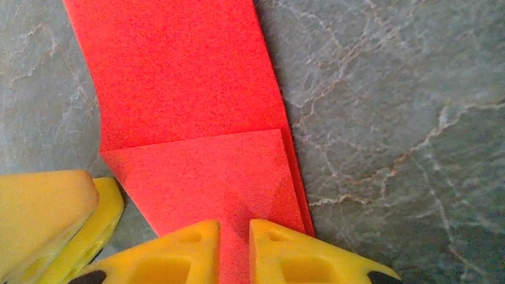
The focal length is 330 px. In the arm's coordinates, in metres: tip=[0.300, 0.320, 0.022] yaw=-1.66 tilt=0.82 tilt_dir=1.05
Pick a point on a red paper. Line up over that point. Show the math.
Red paper: at (230, 179)
Spot straight below the gripper: (243, 232)
Offset right in the image ≈ -0.004 m
Offset up in the image ≈ 0.016 m
Image right, in the arm's axes = (cos(yaw), sin(yaw)) = (cos(-1.66), sin(-1.66)) = (-0.089, -0.996)
Image up, in the arm's axes = (-sin(yaw), cos(yaw)) = (0.996, -0.089)
Move = offset right * image right + offset up * image up = -0.004 * (-0.089, -0.996) + 0.016 * (0.996, -0.089) = (0.016, 0.003) m
Target = tip + move = (0.300, 0.320) + (0.016, 0.003) = (0.316, 0.323) m
Length of the move = sqrt(0.016^2 + 0.003^2) = 0.016 m
Already lined up (within 0.02 m)? 0.016 < 0.02, so yes
